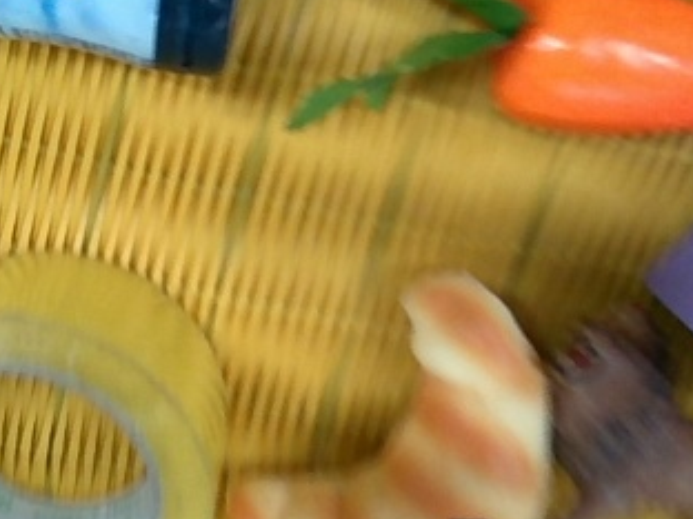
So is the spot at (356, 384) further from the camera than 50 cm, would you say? No.
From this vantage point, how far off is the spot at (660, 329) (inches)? ~10.7 in.
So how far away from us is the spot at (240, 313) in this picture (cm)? ~27.6 cm.
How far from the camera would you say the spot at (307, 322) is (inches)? ~10.9 in.
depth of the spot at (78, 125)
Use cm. ~25.2 cm.
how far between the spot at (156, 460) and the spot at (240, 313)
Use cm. ~5.7 cm.
